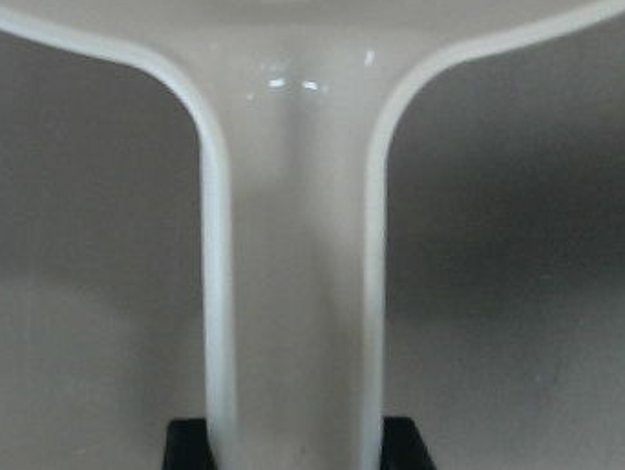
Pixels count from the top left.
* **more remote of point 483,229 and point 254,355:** point 483,229
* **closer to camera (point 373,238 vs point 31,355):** point 373,238
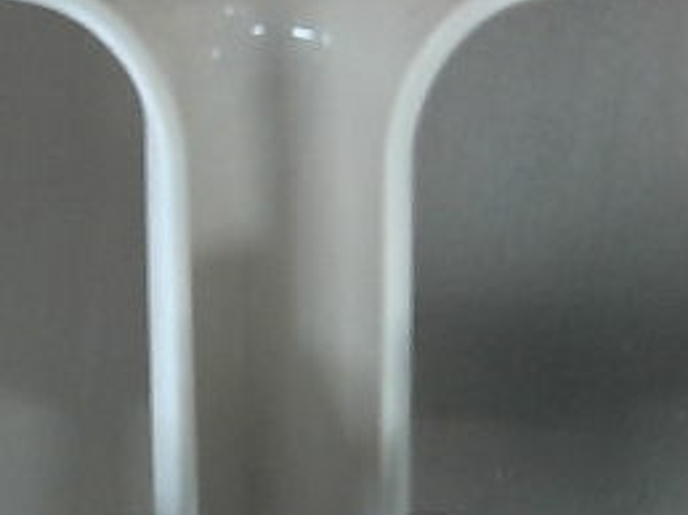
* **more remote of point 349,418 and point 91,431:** point 91,431
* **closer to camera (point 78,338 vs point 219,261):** point 219,261
